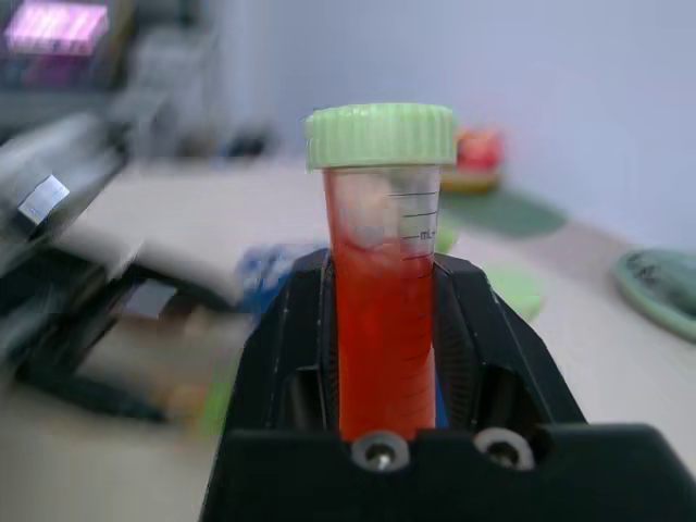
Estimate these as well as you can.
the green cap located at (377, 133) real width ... 11 millimeters
